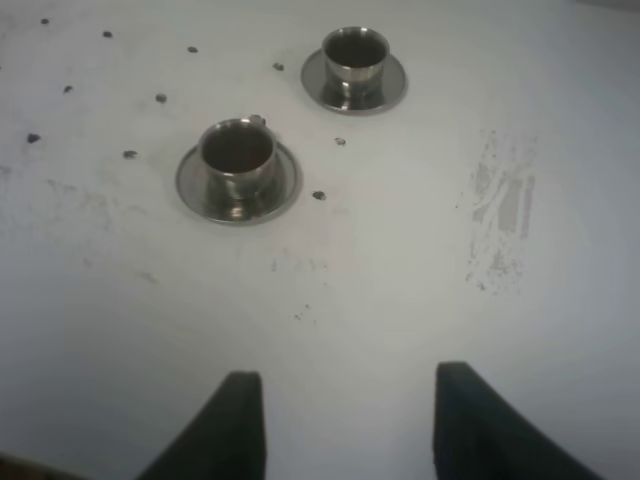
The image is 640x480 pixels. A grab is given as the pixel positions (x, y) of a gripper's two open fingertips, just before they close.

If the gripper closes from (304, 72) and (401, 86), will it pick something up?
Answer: Yes

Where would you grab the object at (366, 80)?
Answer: [[310, 71], [397, 77]]

